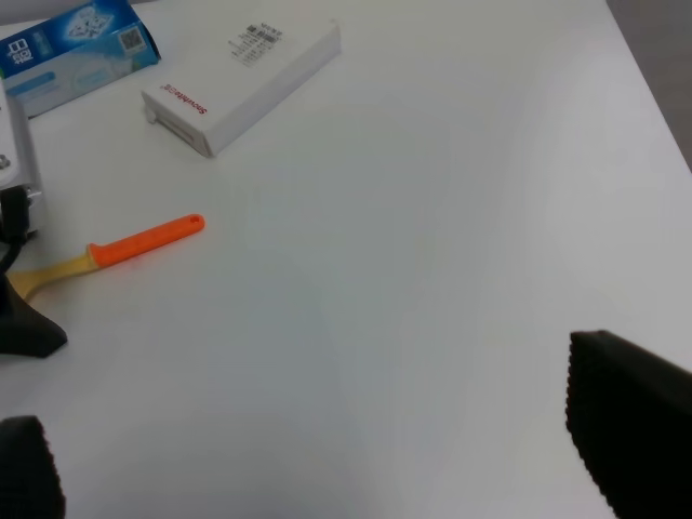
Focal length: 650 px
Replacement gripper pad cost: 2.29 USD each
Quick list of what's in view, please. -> A blue box, a white box, a tool with an orange handle, part of a white device with a black cable, black gripper parts and a white tabletop.
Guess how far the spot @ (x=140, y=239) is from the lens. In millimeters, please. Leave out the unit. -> 464
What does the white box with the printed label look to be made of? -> It looks like it's made of cardboard.
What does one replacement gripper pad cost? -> One replacement gripper pad costs 2.29 USD.
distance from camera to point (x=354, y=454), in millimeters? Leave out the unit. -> 365
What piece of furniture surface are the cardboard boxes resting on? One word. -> Table
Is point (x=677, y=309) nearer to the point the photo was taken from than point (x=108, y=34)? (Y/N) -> Y
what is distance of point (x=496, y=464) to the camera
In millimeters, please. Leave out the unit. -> 355
